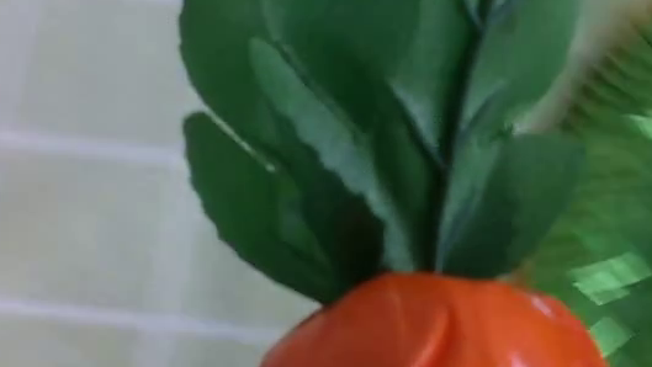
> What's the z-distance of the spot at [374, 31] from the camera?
11.3 centimeters.
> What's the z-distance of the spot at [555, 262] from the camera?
21.9 centimeters.
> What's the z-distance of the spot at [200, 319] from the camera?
25.7 centimeters.
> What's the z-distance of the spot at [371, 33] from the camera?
11.3 centimeters.
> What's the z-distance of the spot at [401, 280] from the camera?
10.6 centimeters.
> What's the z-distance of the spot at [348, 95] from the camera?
11.4 centimeters.
